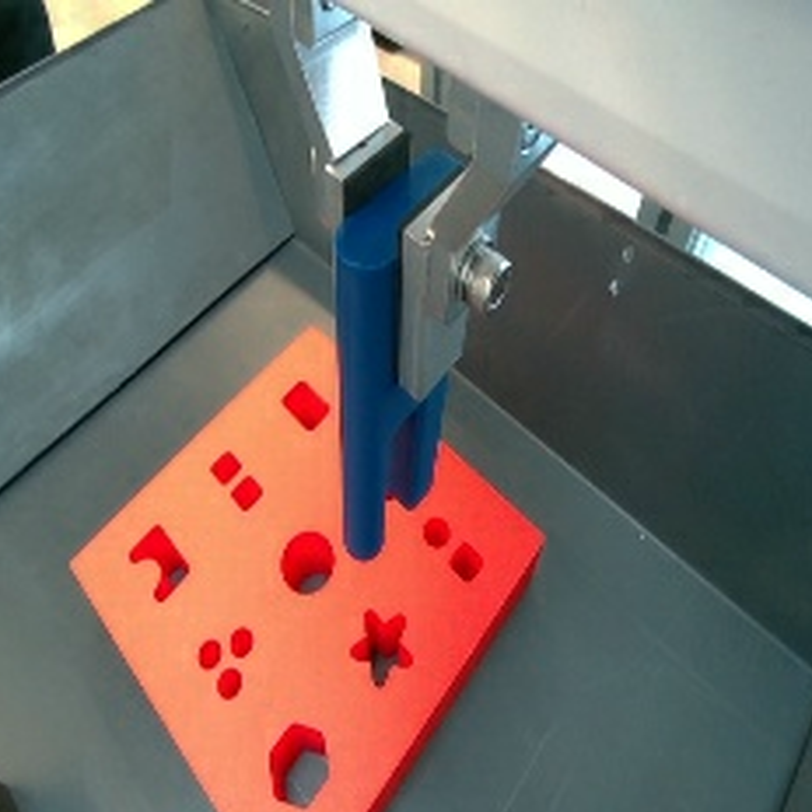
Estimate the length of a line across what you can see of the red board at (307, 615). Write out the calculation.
Real size ~ 23.0 cm
Edges: (162, 470), (425, 733)
Size in the image = sqrt((425 - 162)**2 + (733 - 470)**2) = 372 px
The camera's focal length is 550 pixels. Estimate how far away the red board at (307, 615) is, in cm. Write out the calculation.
Depth = focal length * real size / size in the image = 550 * 23.0 / 372 = 34.0 cm
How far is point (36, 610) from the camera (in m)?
0.408
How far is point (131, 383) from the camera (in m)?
0.505
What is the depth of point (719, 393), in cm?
35.0
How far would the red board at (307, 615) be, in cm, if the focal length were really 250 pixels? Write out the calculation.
Depth = focal length * real size / size in the image = 250 * 23.0 / 372 = 15.5 cm
